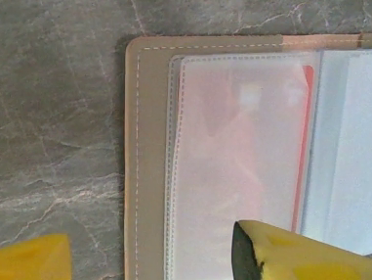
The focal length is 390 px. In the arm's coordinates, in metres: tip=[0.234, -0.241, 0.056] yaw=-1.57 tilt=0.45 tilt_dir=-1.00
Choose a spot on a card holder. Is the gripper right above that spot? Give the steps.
Card holder: at (150, 187)
Where the gripper would land: (102, 173)
Gap right in the image ≈ 0.015 m
Gap up in the image ≈ -0.005 m
Image right, in the arm's axes = (cos(yaw), sin(yaw)) = (cos(-1.57), sin(-1.57)) = (0.001, -1.000)
Image up, in the arm's axes = (-sin(yaw), cos(yaw)) = (1.000, 0.001)
Move = gap right * image right + gap up * image up = 0.015 * (0.001, -1.000) + (-0.005) * (1.000, 0.001) = (-0.005, -0.015) m
Target = tip + move = (0.234, -0.241) + (-0.005, -0.015) = (0.229, -0.256) m
Distance to move = sqrt((-0.005)^2 + (-0.015)^2) = 0.016 m
Lined up (within 0.02 m)? 0.016 < 0.02, so yes
